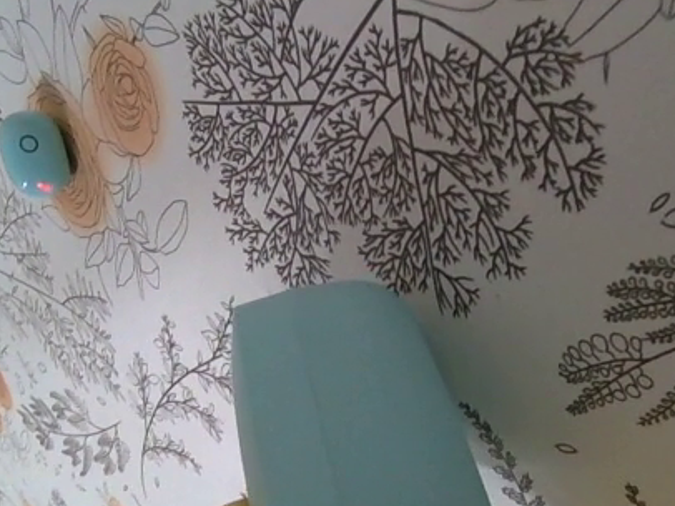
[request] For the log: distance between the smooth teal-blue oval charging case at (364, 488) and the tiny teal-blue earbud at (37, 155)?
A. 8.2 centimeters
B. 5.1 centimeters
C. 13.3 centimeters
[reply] C.
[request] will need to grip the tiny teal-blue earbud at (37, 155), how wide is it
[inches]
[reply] 0.6 inches
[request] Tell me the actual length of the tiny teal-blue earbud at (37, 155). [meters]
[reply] 0.021 meters
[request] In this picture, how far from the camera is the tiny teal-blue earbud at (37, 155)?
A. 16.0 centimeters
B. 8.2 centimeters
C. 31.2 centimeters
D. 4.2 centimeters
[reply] A.
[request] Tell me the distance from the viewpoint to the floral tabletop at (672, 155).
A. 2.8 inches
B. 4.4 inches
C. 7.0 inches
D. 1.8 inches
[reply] A.
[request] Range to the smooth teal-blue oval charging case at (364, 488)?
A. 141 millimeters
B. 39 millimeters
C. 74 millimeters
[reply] C.
